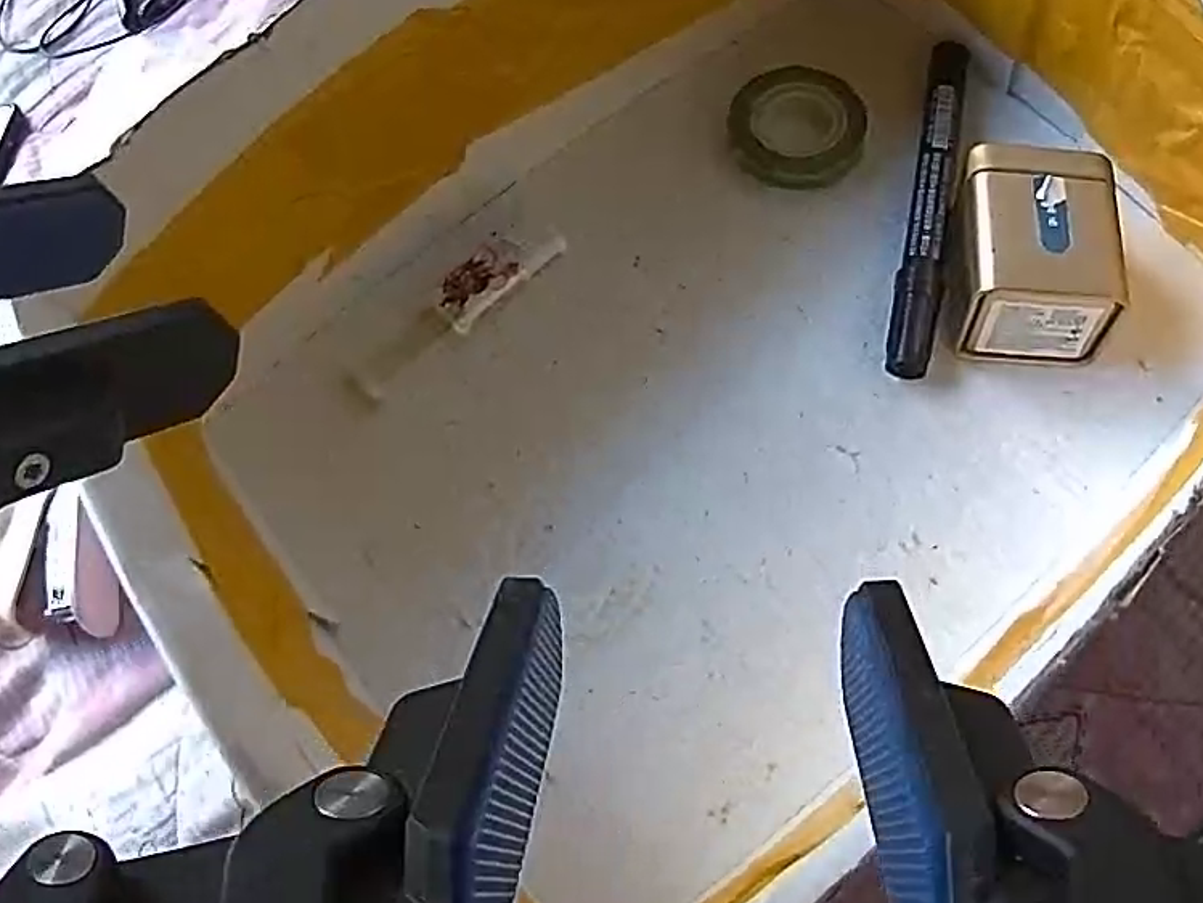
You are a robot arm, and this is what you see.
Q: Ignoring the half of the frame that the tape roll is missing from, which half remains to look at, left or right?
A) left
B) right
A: B)
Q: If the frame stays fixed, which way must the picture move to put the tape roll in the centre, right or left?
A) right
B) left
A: B)
